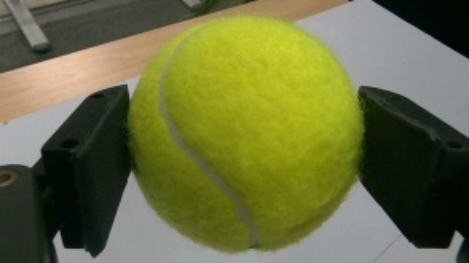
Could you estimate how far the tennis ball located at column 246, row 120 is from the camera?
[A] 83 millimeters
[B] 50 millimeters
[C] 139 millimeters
A
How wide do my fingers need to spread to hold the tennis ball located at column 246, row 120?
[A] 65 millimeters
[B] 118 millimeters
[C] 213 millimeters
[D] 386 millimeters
A
